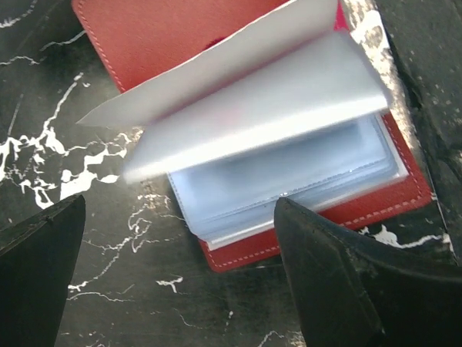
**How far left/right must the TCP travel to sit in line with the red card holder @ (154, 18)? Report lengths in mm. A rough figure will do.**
Left: 11 mm

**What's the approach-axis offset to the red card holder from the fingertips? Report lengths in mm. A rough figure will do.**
72 mm

